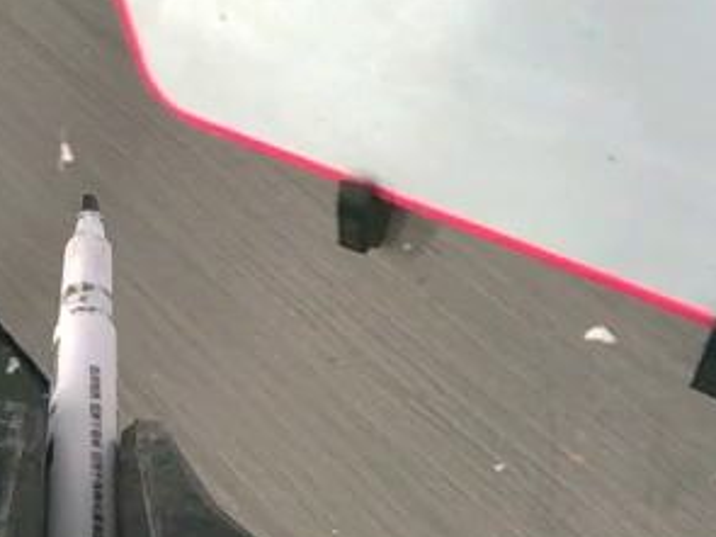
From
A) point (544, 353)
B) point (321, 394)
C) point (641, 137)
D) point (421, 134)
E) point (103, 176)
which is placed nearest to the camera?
point (641, 137)

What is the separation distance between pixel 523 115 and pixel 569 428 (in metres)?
0.13

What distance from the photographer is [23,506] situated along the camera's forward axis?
0.10 m

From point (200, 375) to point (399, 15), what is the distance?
0.21m

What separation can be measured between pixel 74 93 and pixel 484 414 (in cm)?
26.6

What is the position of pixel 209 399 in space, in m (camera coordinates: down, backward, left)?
(0.061, -0.490, 0.069)

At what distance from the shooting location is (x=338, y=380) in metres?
0.46

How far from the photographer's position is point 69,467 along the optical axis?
0.13 m

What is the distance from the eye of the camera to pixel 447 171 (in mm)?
397

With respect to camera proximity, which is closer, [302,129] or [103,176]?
[302,129]

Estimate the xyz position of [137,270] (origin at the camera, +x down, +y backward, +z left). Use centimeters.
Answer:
(0.1, -51.2, 10.9)

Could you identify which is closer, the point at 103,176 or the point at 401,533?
the point at 401,533

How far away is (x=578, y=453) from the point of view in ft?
1.37

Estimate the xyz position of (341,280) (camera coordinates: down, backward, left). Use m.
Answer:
(0.005, -0.463, 0.009)

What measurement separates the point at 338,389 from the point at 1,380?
203 mm

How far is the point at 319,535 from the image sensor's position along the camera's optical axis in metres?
0.46

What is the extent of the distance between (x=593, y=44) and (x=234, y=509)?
263 millimetres

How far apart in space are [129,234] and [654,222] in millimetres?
256

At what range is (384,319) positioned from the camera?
0.45 metres

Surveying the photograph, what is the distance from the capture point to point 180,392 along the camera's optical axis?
498 mm

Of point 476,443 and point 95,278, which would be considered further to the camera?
point 476,443

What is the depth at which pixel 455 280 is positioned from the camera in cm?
44.0

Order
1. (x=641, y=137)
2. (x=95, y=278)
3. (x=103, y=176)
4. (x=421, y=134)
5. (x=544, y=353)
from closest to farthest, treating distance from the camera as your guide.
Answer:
1. (x=95, y=278)
2. (x=641, y=137)
3. (x=421, y=134)
4. (x=544, y=353)
5. (x=103, y=176)
